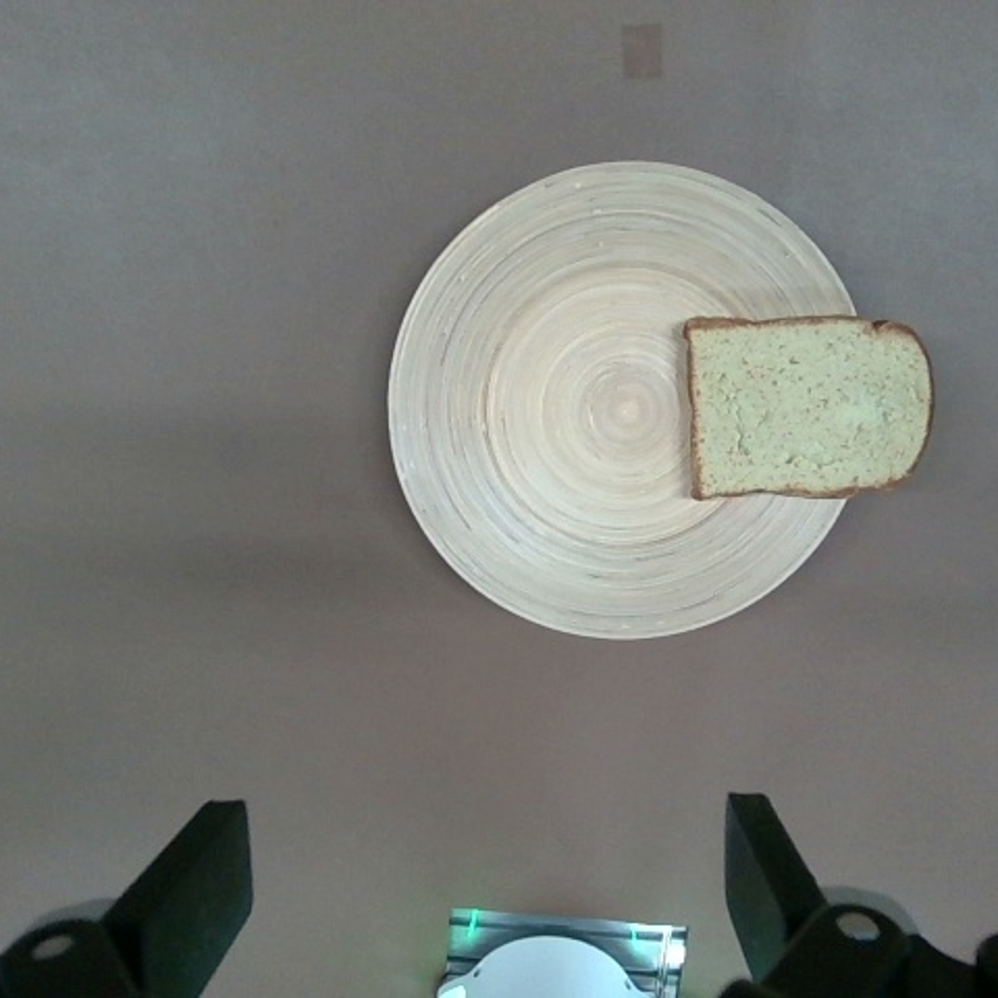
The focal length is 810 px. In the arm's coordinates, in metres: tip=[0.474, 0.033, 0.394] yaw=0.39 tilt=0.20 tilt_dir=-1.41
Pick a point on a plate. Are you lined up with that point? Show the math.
Plate: pixel (539, 394)
Spot straight below the gripper: (553, 435)
Error right in the picture ≈ -0.009 m
Error up in the picture ≈ 0.028 m
Picture right, in the arm's axes = (cos(yaw), sin(yaw)) = (cos(0.39), sin(0.39)) = (0.925, 0.380)
Picture up, in the arm's axes = (-sin(yaw), cos(yaw)) = (-0.380, 0.925)
Move = error right * picture right + error up * picture up = -0.009 * (0.925, 0.380) + 0.028 * (-0.380, 0.925) = (-0.019, 0.022) m
Target = tip + move = (0.474, 0.033) + (-0.019, 0.022) = (0.455, 0.055) m
Distance to move = sqrt((-0.019)^2 + 0.022^2) = 0.029 m
Lined up (within 0.02 m)? 0.029 >= 0.02, so no
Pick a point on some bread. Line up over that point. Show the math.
Bread: pixel (816, 404)
Spot straight below the gripper: (553, 435)
Error right in the picture ≈ 0.161 m
Error up in the picture ≈ 0.024 m
Picture right, in the arm's axes = (cos(yaw), sin(yaw)) = (cos(0.39), sin(0.39)) = (0.925, 0.380)
Picture up, in the arm's axes = (-sin(yaw), cos(yaw)) = (-0.380, 0.925)
Move = error right * picture right + error up * picture up = 0.161 * (0.925, 0.380) + 0.024 * (-0.380, 0.925) = (0.140, 0.083) m
Target = tip + move = (0.474, 0.033) + (0.140, 0.083) = (0.614, 0.116) m
Distance to move = sqrt(0.140^2 + 0.083^2) = 0.163 m
Already lined up (within 0.02 m)? 0.163 >= 0.02, so no
